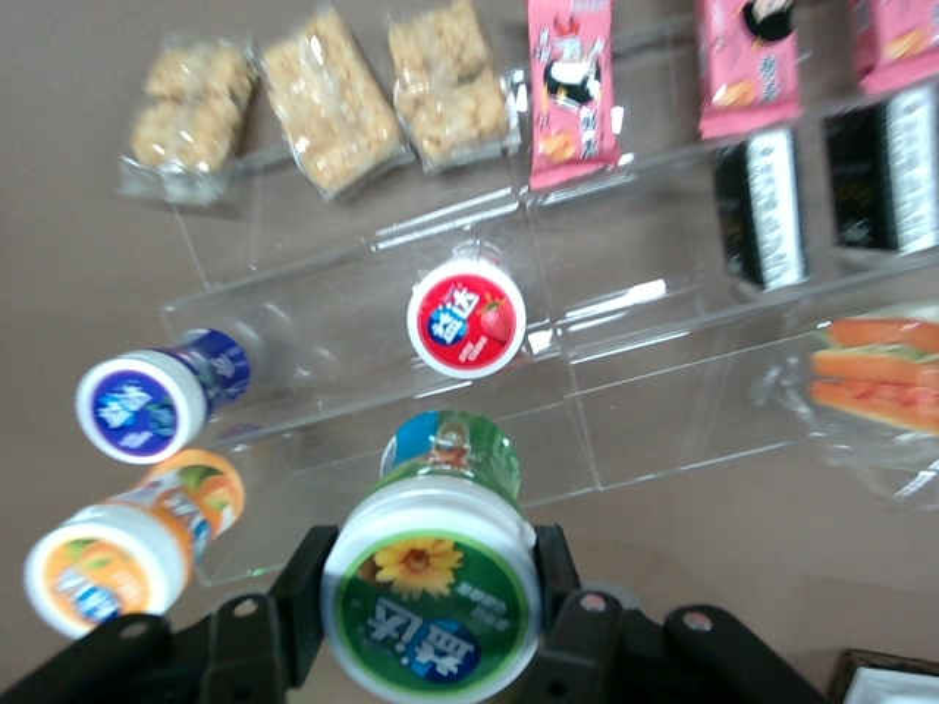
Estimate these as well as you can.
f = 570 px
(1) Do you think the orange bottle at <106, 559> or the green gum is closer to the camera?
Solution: The green gum is closer to the camera.
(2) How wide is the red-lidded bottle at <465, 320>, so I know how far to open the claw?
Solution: I'd put it at 5.4 cm.
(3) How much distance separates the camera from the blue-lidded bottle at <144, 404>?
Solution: The camera is 27.2 cm from the blue-lidded bottle at <144, 404>.
